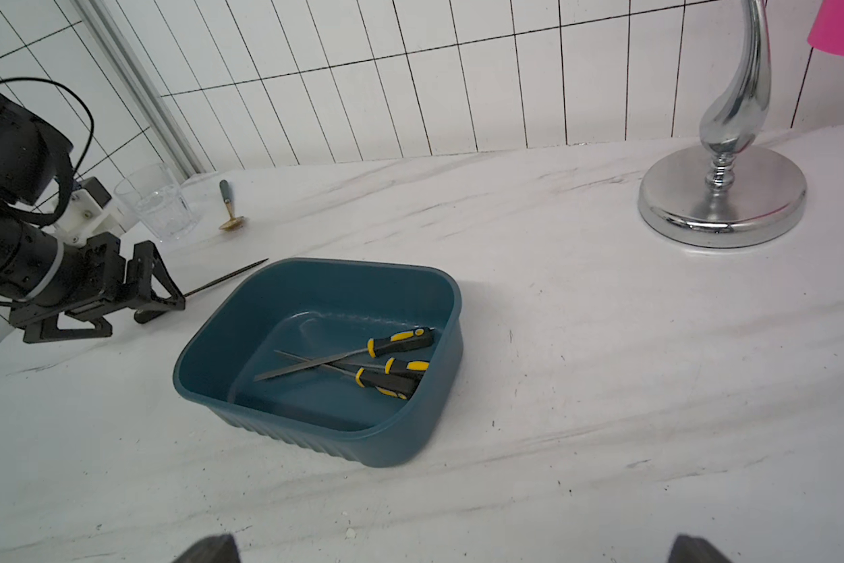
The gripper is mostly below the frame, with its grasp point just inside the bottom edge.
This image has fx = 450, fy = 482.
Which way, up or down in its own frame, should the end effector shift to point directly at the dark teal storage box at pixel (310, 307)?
Down.
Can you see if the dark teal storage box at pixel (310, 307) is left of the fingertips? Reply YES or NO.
YES.
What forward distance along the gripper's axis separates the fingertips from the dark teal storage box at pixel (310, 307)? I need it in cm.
About 37.2 centimeters.
